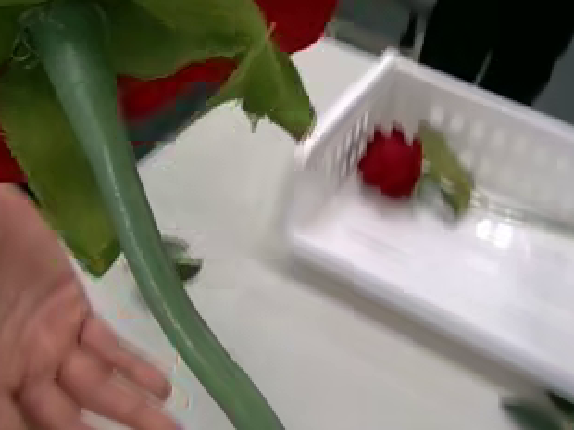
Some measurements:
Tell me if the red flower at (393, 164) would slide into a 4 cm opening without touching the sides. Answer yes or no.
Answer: No
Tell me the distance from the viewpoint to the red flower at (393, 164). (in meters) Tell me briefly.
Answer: The red flower at (393, 164) lies at roughly 0.788 m from the camera.
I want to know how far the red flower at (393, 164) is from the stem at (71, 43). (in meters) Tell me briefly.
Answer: From the red flower at (393, 164) to the stem at (71, 43) it is 0.730 m.
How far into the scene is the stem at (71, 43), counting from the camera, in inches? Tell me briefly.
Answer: The range from the camera to the stem at (71, 43) is 3.1 in.
